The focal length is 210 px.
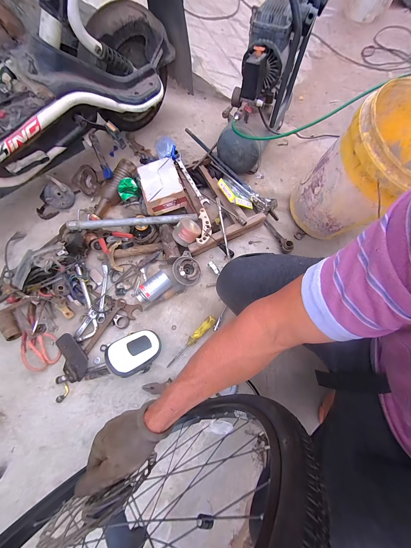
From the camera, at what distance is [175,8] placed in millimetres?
713

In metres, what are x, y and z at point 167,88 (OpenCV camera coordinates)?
(-0.202, -0.996, 1.123)

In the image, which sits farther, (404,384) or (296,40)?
(296,40)

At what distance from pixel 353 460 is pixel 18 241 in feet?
3.685

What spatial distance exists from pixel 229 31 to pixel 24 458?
204.2cm

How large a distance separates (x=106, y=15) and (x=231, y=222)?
728mm

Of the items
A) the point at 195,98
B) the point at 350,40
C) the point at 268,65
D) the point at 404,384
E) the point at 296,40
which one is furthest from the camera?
the point at 350,40

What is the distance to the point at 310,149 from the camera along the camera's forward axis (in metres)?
0.968

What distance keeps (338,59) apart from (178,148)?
117.1 centimetres

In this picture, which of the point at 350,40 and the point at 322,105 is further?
the point at 350,40

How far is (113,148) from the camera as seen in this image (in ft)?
3.163

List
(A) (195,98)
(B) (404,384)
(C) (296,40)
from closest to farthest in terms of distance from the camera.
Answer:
(B) (404,384) < (C) (296,40) < (A) (195,98)

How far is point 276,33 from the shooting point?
1.891 feet

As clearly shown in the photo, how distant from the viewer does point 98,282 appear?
28.31 inches

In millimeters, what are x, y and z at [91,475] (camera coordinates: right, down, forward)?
(-161, 285, 297)

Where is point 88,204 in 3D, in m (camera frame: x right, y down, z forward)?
(-0.470, -0.277, 0.841)

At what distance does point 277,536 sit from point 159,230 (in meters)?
0.739

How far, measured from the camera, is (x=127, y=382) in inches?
24.15

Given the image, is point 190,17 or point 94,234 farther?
point 190,17

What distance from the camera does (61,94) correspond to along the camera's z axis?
0.614 m

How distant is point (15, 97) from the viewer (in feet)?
2.042

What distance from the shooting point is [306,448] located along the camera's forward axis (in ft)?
0.779

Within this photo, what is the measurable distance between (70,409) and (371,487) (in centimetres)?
69.0
